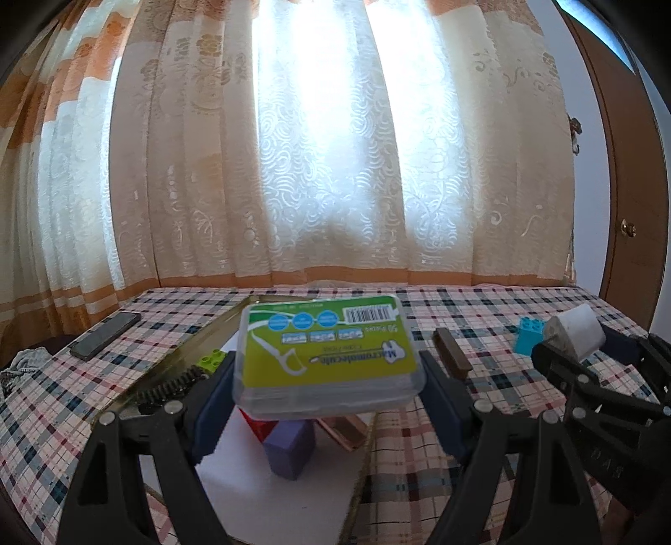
### Can u tell how long the green label is
Measure in meters.
0.069

### How far back from the lens is the green label? Measure in meters.
0.103

